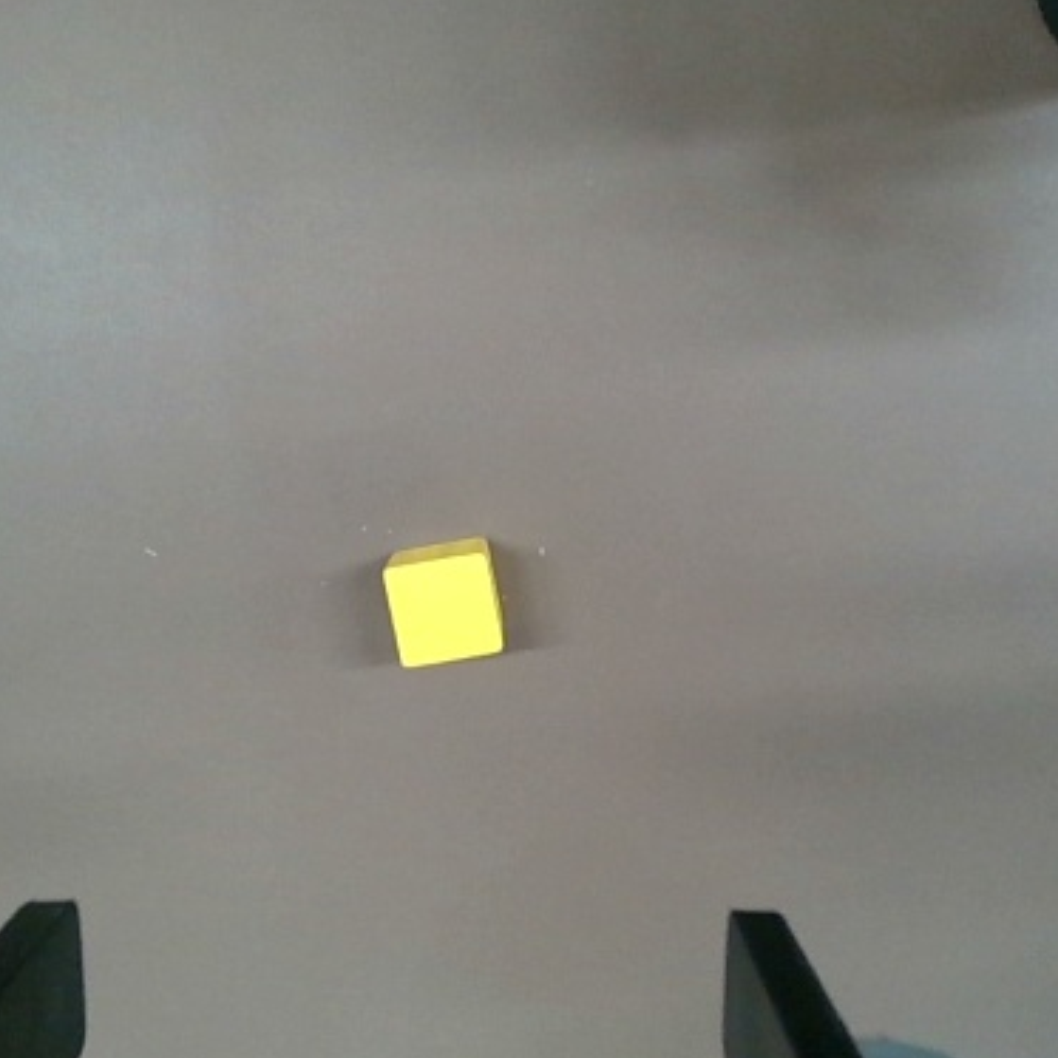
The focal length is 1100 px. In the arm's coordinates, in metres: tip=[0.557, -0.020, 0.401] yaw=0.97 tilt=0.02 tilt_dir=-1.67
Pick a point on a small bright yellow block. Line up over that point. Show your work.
Small bright yellow block: at (438, 588)
Going straight down, the gripper lands at: (469, 570)
Offset right in the image ≈ -0.015 m
Offset up in the image ≈ -0.008 m
Image right, in the arm's axes = (cos(yaw), sin(yaw)) = (cos(0.97), sin(0.97)) = (0.565, 0.825)
Image up, in the arm's axes = (-sin(yaw), cos(yaw)) = (-0.825, 0.565)
Move = offset right * image right + offset up * image up = -0.015 * (0.565, 0.825) + (-0.008) * (-0.825, 0.565) = (-0.002, -0.017) m
Goal = tip + move = (0.557, -0.020) + (-0.002, -0.017) = (0.555, -0.037) m
Distance to move = sqrt((-0.002)^2 + (-0.017)^2) = 0.017 m
Lined up already (within 0.02 m)? 0.017 < 0.02, so yes
